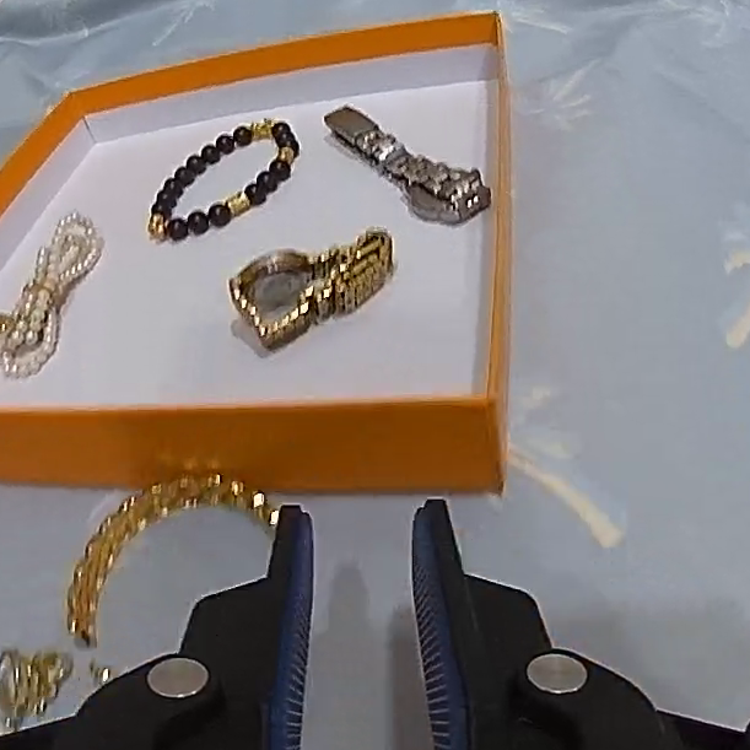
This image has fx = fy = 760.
Would you say the gold watch at [312, 287] is narrower than 5cm?
A: No
B: Yes
Answer: B
Compared with the orange tray at [171, 438], is the silver watch at [413, 165] on the right or the left in the picture?
A: right
B: left
Answer: A
Down or up in the picture: which way must the silver watch at [413, 165] go to end up at the gold watch at [312, 287]?
A: up
B: down
Answer: B
In the image, should the silver watch at [413, 165] move up or down to reach the orange tray at [171, 438]?
A: down
B: up
Answer: A
Toward the orange tray at [171, 438]: does the silver watch at [413, 165] go closer to the camera or farther from the camera?
A: closer
B: farther
Answer: A
which direction does the orange tray at [171, 438] need to be dragged to reach the gold watch at [312, 287], right or left?
A: left
B: right
Answer: B
